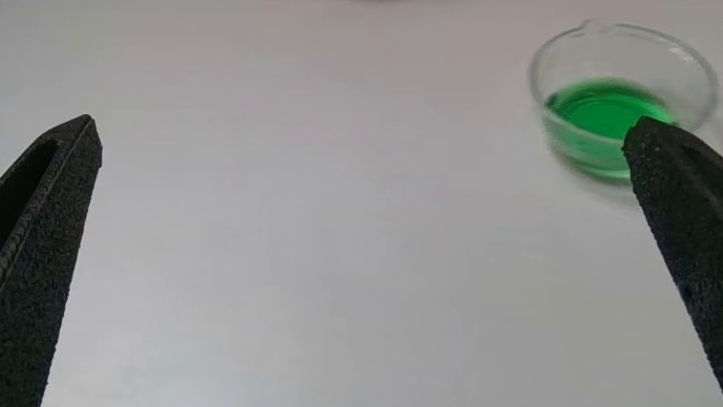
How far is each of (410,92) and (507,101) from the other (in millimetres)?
57

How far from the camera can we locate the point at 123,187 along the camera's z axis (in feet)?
1.262

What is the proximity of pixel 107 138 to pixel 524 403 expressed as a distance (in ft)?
0.925

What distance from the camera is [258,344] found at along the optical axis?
0.319m

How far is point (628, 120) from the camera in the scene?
384 millimetres

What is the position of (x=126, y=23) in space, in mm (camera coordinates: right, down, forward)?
(-174, -133, 480)

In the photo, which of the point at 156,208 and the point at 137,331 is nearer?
the point at 137,331

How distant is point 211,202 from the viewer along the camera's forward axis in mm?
372

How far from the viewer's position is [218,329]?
0.325 m

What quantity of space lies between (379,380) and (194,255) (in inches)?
4.62

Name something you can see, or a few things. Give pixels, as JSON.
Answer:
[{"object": "beaker", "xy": [624, 91]}]

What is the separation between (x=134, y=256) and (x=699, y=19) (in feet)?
1.224

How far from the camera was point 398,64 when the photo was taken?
43.1 centimetres

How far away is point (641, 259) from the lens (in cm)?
33.3

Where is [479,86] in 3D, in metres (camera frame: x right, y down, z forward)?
(0.070, -0.071, 0.413)

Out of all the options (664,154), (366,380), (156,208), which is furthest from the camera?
(156,208)

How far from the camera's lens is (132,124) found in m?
0.416

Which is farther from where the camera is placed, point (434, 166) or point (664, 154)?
point (434, 166)
